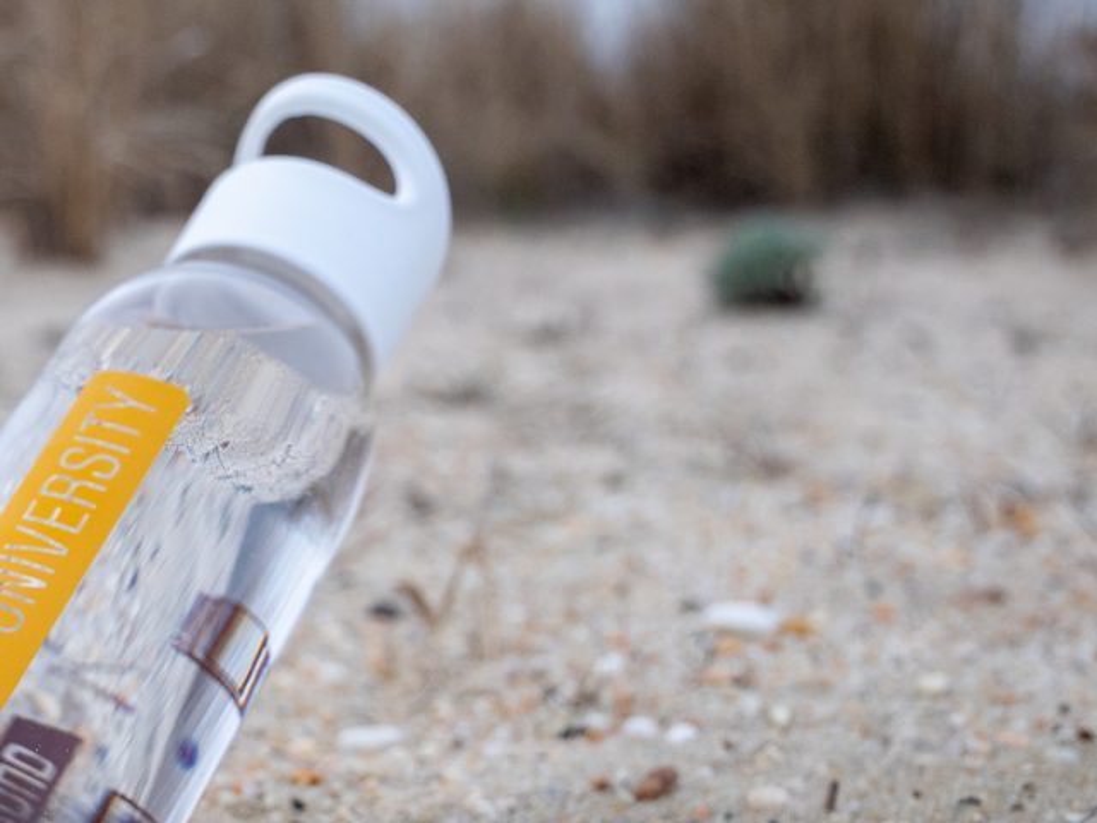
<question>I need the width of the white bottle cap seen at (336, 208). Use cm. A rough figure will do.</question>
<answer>5 cm</answer>
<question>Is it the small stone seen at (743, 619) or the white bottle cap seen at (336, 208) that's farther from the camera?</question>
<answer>the small stone</answer>
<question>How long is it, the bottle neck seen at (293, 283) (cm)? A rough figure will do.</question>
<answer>5 cm</answer>
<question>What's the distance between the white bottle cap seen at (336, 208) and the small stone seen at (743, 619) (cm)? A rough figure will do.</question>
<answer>23 cm</answer>
